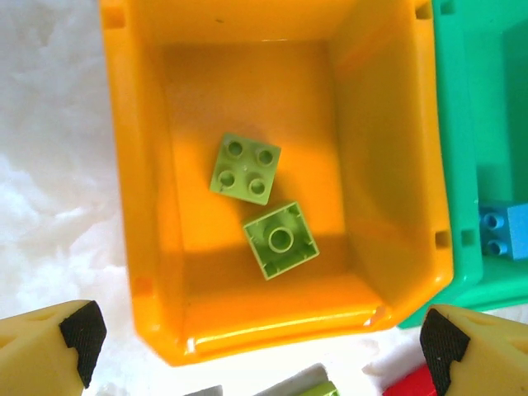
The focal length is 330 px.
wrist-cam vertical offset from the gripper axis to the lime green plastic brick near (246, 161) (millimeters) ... up 16
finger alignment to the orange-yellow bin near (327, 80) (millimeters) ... right 39; up 52
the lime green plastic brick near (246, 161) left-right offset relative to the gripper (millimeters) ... left 8
